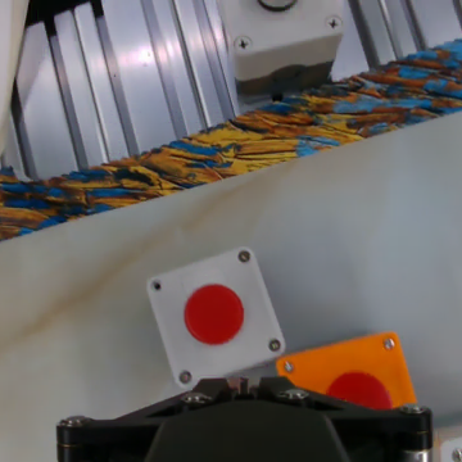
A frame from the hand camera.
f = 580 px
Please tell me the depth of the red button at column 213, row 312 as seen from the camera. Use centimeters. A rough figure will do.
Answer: about 33 cm
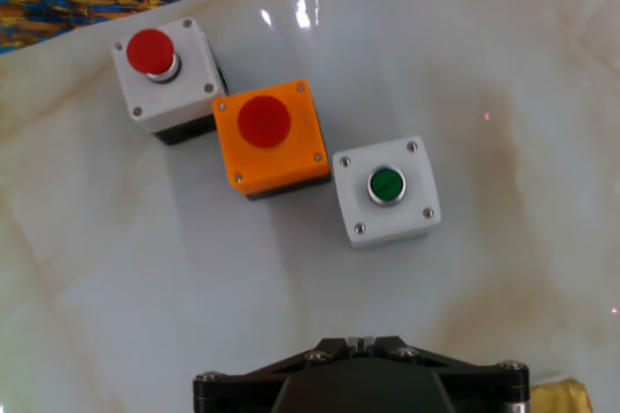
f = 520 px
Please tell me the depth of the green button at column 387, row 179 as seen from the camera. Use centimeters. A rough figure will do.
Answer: about 38 cm
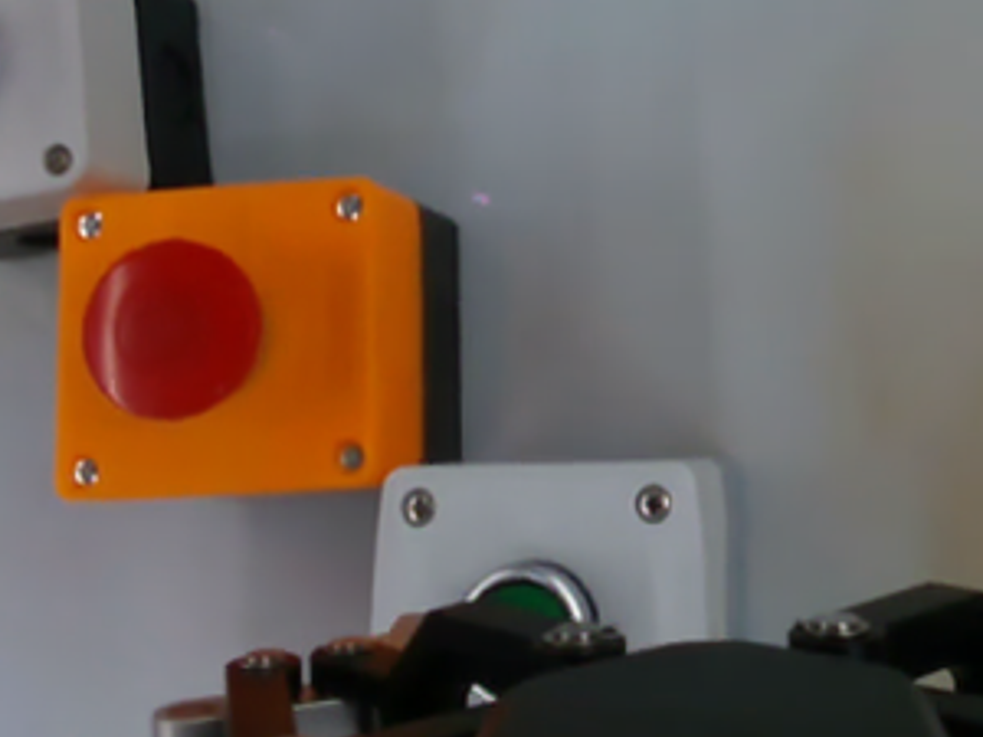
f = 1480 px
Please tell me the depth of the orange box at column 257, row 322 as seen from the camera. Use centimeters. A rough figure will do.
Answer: about 33 cm
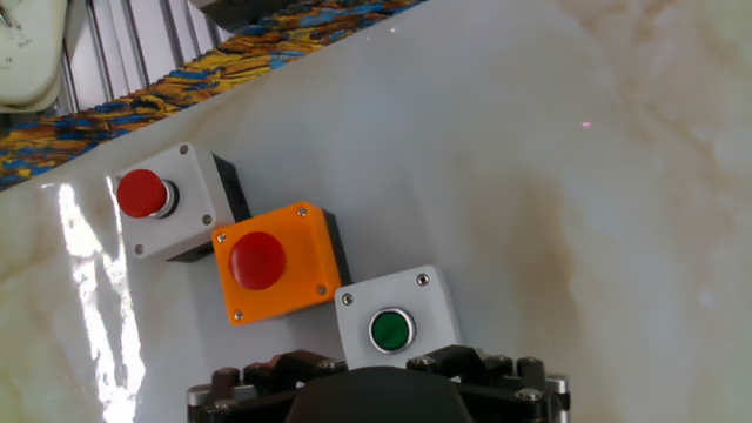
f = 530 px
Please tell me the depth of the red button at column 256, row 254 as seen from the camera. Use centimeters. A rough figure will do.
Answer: about 36 cm
